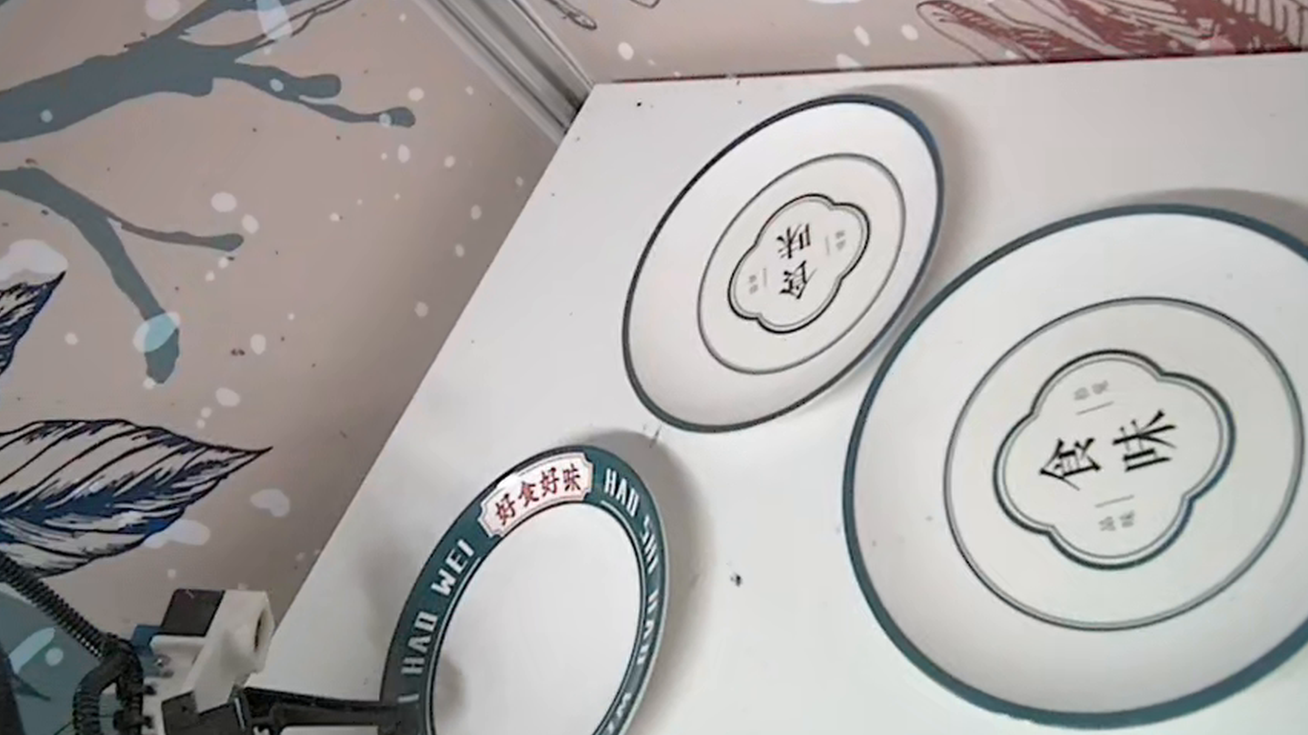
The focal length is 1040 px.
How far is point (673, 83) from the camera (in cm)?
67.0
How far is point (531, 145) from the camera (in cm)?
78.8
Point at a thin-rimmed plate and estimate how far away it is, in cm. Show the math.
Location: (779, 269)
Edge pixels: (654, 412), (910, 113)
Apparent size = √((910 − 654)² + (412 − 113)²) = 394 px
True size ≈ 18.2 cm
Depth = focal length × true size / apparent size = 1040 × 18.2 / 394 = 48.0 cm
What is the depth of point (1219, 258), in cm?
35.6
